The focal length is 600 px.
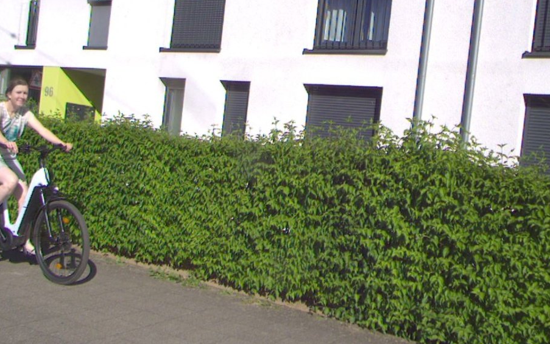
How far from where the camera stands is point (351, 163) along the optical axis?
5.22 meters

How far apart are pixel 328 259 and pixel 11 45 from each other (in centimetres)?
1175

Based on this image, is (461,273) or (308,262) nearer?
(461,273)

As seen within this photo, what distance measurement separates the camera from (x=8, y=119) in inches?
240

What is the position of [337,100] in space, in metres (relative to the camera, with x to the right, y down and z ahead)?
(1.01, -1.11, 9.58)

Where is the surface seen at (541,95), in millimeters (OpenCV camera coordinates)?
(3535, -971, 7716)

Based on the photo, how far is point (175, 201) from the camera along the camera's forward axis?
21.2 feet

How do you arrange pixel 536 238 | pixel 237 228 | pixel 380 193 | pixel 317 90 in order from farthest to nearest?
pixel 317 90
pixel 237 228
pixel 380 193
pixel 536 238

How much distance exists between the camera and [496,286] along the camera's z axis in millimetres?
4457

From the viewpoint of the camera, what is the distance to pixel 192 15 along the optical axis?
11380 millimetres

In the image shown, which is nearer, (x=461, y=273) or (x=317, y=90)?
(x=461, y=273)

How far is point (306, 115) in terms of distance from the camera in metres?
9.89

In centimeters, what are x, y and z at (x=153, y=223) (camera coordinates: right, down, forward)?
(-130, 54, 669)

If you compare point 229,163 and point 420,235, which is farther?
point 229,163

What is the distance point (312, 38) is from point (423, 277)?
5845mm

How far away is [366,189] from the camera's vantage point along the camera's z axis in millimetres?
5084

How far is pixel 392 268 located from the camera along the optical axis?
191 inches

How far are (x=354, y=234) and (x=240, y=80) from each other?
19.1 ft

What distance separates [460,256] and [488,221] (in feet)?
1.16

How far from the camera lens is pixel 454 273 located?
4.63 m

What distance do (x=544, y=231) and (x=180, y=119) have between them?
8.65m

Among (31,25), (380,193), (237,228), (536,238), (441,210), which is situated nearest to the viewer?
(536,238)

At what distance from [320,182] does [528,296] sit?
1951 millimetres
